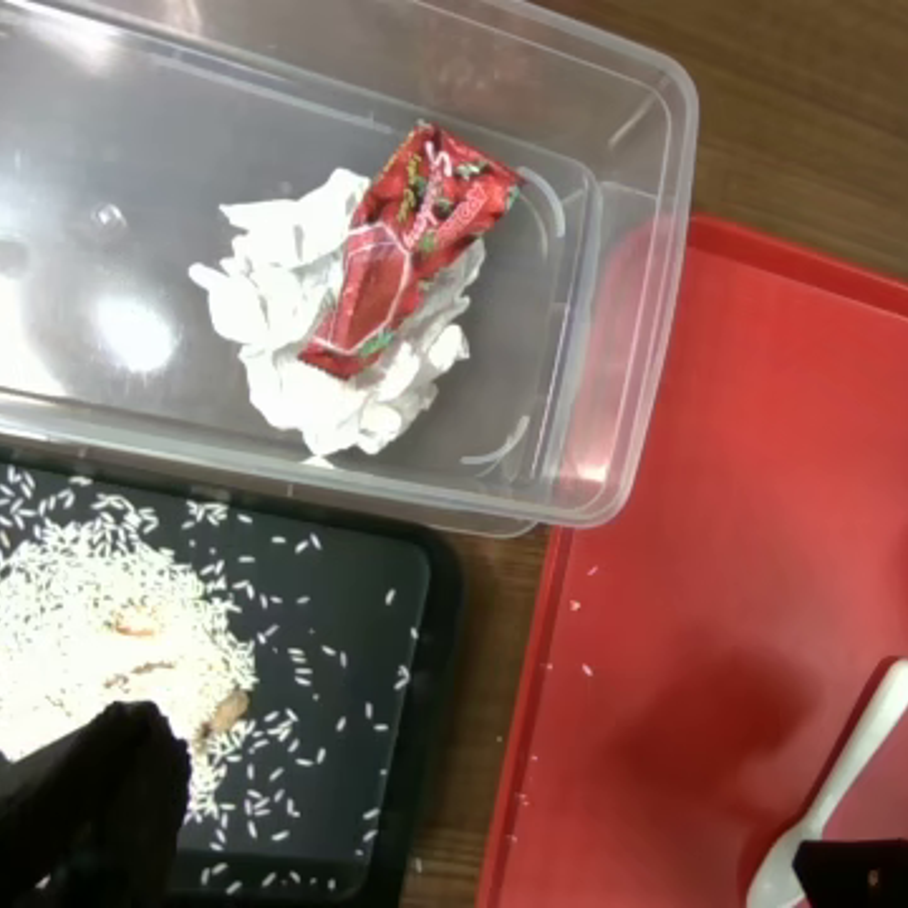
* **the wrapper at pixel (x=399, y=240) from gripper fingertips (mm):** 290
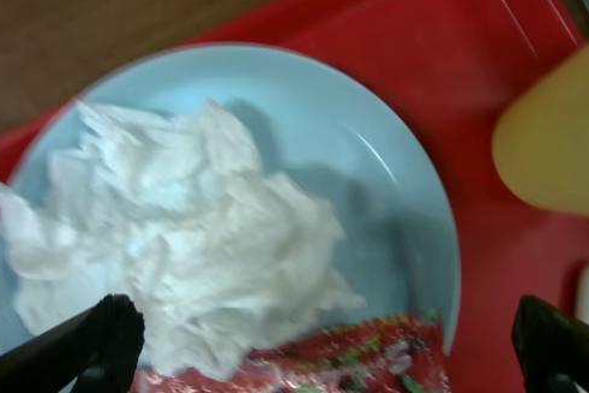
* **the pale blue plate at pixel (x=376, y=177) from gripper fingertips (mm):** 96
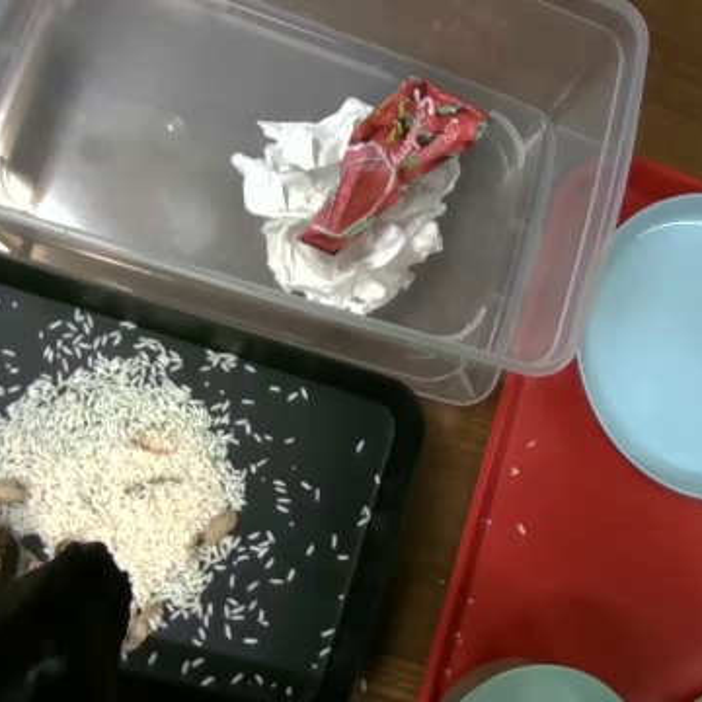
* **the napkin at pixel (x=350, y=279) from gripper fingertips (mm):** 229
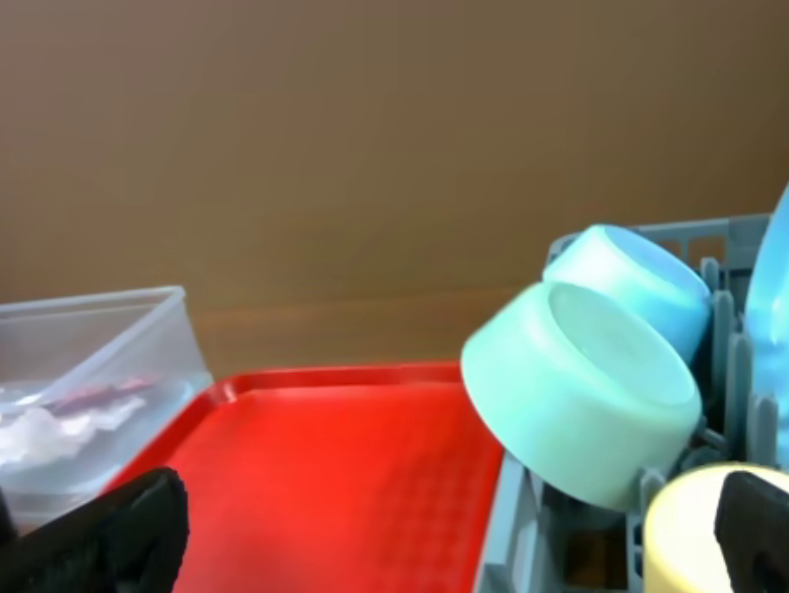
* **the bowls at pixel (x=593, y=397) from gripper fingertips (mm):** 140
